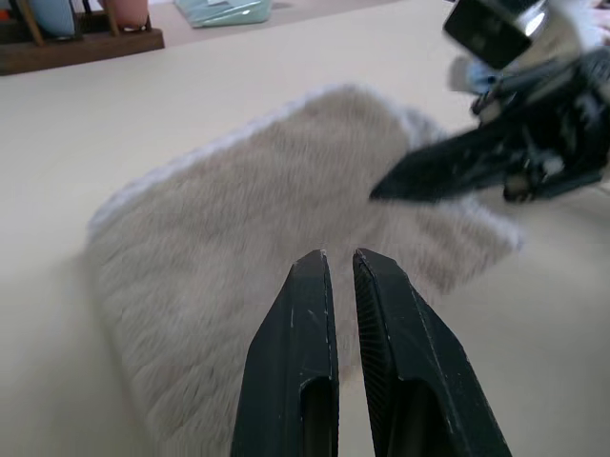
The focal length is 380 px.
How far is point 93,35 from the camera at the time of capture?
409 mm

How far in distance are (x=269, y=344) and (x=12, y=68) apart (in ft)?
1.485

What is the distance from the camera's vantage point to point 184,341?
0.147 metres

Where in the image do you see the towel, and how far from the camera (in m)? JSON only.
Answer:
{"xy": [239, 219], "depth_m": 0.184}

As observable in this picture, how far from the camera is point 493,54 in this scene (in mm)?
181

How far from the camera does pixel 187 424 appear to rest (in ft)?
0.412

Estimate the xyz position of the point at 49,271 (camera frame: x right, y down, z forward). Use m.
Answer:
(-0.122, 0.020, 0.177)

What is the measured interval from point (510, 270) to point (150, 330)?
179 millimetres

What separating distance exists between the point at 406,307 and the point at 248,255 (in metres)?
0.116

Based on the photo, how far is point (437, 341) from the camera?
0.065 metres

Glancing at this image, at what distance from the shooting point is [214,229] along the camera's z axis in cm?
18.2

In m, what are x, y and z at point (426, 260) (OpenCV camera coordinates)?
(0.062, 0.015, 0.195)

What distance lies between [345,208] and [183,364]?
0.335 feet

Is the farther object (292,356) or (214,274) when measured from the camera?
(214,274)

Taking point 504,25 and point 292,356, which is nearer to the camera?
point 292,356

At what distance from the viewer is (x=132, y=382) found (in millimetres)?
136

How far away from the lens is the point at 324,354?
61 mm

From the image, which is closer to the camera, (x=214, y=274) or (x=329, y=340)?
(x=329, y=340)
